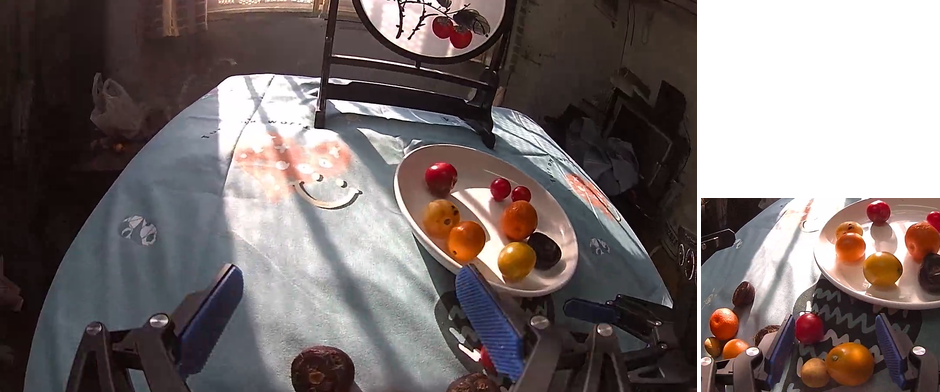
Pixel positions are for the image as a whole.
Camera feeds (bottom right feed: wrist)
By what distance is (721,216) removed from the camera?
5.177 feet

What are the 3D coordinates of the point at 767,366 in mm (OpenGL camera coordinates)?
(-27, -36, -79)

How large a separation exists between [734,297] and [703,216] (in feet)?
10.086

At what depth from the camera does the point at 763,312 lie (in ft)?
0.757

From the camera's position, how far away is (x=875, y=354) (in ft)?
0.489

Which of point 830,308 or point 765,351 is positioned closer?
point 765,351

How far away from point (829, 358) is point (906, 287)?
112mm

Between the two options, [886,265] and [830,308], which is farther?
[830,308]

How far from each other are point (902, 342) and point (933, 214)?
0.711 feet

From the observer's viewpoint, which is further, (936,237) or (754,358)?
(936,237)

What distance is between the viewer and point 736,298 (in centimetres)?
24.2

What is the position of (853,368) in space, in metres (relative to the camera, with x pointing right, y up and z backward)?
(0.023, -0.054, -0.118)

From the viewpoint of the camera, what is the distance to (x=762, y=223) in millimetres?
424

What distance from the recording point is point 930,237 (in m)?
0.154

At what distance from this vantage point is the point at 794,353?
0.178 meters

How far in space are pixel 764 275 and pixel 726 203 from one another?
178.4cm

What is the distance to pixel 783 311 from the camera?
0.220 metres
